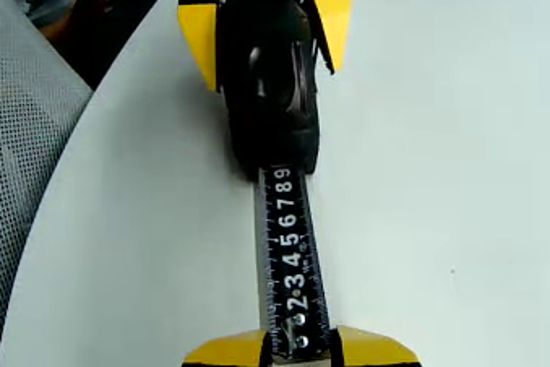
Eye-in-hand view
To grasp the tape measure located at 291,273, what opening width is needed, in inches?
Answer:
0.9 in
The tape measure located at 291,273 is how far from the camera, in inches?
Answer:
5.4 in
